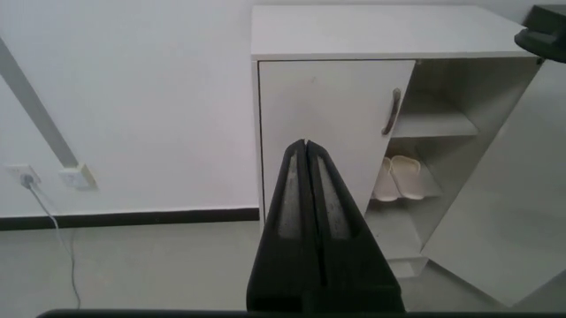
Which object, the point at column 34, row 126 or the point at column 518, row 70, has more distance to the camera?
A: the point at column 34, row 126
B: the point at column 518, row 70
A
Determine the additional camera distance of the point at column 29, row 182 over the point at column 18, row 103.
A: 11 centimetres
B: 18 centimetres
B
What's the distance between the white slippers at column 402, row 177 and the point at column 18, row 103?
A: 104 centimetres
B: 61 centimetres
A
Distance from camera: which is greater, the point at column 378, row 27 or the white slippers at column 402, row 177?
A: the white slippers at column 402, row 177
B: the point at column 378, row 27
A
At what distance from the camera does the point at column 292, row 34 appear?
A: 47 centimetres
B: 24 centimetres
A
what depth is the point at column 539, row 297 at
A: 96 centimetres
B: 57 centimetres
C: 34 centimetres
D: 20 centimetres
A
